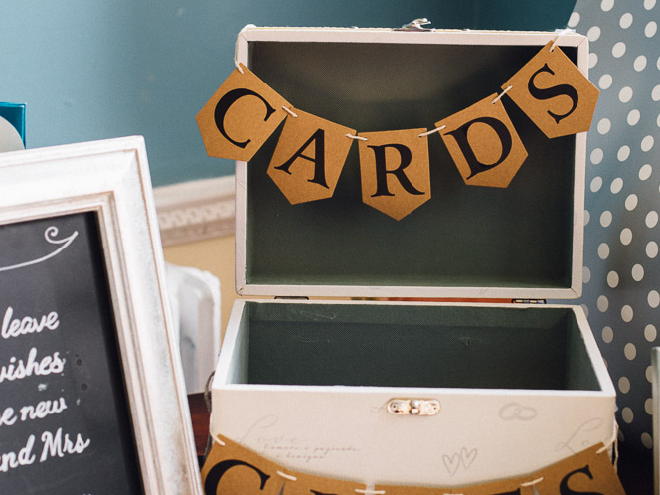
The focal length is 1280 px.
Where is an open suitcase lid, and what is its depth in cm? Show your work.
Location: (453, 213)
Edge pixels: (269, 141), (581, 213)
Apparent size = √((581 - 269)² + (213 - 141)²) = 320 px
True size ≈ 30.8 cm
Depth = focal length × true size / apparent size = 1280 × 30.8 / 320 = 123.2 cm
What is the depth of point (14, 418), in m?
0.882
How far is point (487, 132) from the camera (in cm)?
114.7
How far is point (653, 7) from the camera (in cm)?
121.3
